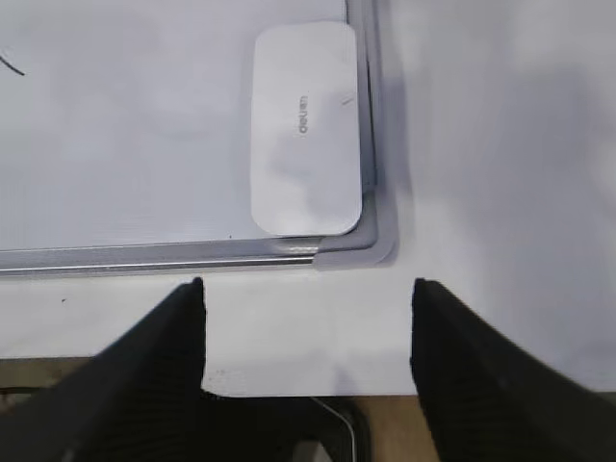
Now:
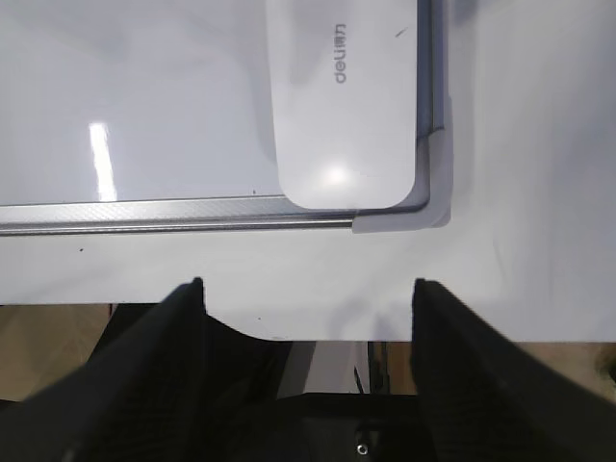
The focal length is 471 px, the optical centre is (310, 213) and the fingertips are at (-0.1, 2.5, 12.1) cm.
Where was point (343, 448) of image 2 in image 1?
out of view
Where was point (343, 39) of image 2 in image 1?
[306, 104]
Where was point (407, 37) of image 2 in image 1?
[351, 107]
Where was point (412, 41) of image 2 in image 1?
[355, 111]
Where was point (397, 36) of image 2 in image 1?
[344, 104]
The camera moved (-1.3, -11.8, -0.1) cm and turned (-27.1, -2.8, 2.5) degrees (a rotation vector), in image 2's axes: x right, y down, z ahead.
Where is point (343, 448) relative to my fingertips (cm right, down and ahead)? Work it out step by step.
Match in image 1: out of view, so can't triangulate
Depth ~ 29.4 cm
Right of the camera ~ 2.0 cm
Down from the camera ~ 14.5 cm
Offset = (right, down, depth) - fingertips = (2.0, 14.5, 29.4) - (-0.1, 2.5, 12.1) = (2.1, 12.0, 17.3) cm
Would the fingertips close on that exact spot? no
